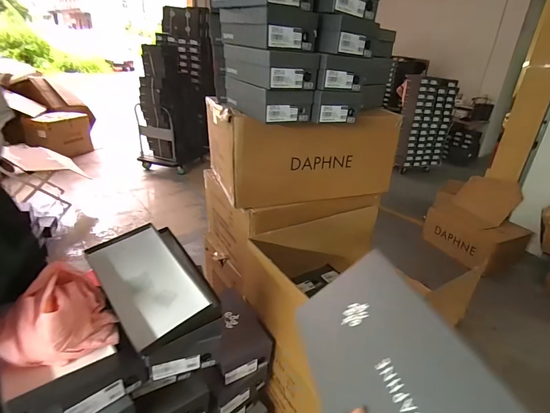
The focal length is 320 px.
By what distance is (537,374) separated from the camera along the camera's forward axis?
1766mm

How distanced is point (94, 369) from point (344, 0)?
105.4 cm

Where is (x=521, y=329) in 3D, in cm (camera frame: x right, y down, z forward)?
(158.9, 79.4, 192.0)

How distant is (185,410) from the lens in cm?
82.2

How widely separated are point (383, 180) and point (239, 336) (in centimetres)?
80.6

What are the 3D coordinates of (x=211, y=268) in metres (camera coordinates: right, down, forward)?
(-0.311, 0.305, 1.631)

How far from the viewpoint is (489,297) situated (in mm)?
2123

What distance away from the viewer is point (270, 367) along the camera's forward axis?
102.8 centimetres

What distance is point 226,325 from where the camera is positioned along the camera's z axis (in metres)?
1.027

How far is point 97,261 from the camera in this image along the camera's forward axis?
2.602 ft

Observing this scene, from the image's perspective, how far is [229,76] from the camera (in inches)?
43.24

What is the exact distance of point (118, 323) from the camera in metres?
0.692

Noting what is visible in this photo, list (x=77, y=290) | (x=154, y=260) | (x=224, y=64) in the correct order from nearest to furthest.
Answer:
1. (x=77, y=290)
2. (x=154, y=260)
3. (x=224, y=64)

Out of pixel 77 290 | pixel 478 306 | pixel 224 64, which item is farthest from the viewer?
pixel 478 306

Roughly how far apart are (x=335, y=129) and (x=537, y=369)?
6.400 feet

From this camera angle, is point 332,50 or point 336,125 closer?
point 332,50

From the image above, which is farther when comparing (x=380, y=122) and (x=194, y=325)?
(x=380, y=122)

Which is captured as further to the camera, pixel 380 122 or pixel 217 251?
pixel 217 251

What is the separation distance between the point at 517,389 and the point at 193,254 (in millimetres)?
2439

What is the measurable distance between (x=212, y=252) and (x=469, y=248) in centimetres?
205.4

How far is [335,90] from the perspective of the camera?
92.8 centimetres

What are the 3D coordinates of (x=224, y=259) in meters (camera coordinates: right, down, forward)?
(-0.213, 0.228, 1.415)

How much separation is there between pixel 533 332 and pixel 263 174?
2040 mm
